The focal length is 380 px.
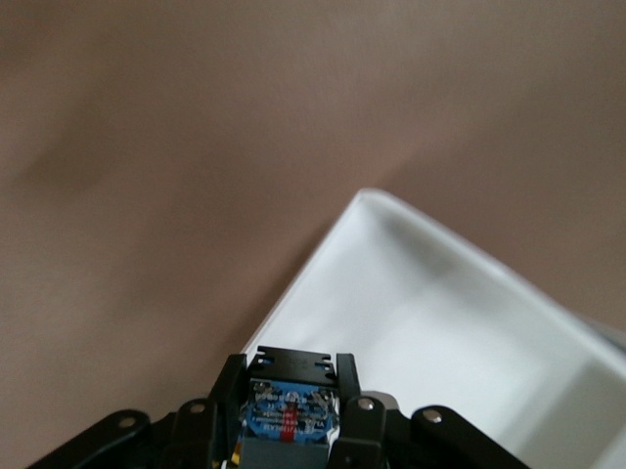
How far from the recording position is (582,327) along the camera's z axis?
326mm

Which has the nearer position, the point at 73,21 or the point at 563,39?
the point at 73,21

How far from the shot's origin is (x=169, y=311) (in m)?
0.30

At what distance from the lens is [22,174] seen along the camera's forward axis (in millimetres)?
279

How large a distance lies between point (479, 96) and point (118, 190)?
29.2 cm

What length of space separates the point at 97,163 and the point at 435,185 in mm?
264

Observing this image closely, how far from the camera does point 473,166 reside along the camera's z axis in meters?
0.31

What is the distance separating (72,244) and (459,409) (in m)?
0.32

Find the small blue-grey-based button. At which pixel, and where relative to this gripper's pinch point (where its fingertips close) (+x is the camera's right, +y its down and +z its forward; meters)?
[290, 415], offset (0.001, 0.007, -0.025)

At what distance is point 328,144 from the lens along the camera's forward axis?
0.30m

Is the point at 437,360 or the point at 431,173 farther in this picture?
the point at 431,173

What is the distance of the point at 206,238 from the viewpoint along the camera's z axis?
0.30m

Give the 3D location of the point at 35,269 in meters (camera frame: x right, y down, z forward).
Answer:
(-0.217, 0.026, 0.290)

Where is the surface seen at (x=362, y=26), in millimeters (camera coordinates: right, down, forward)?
(36, -158, 284)

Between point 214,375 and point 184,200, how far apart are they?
148 mm

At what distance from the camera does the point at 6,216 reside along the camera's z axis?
0.927 feet

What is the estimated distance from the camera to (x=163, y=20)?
271mm
